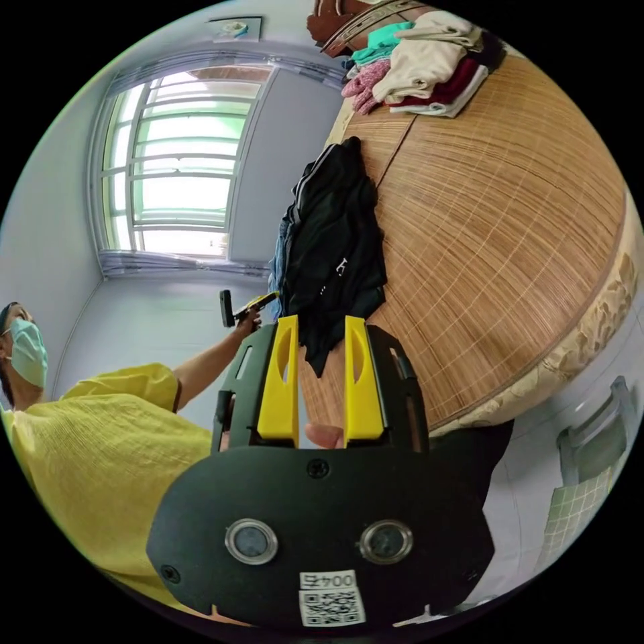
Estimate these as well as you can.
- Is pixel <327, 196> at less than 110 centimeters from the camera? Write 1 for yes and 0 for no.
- 1
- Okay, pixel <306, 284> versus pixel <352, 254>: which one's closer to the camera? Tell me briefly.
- Pixel <352, 254> is closer to the camera.
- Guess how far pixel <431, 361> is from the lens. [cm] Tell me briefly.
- 49.7 centimeters from the camera.
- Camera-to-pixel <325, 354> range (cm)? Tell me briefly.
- I'd estimate 114.1 centimeters.
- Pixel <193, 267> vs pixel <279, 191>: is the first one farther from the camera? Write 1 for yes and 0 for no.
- 1
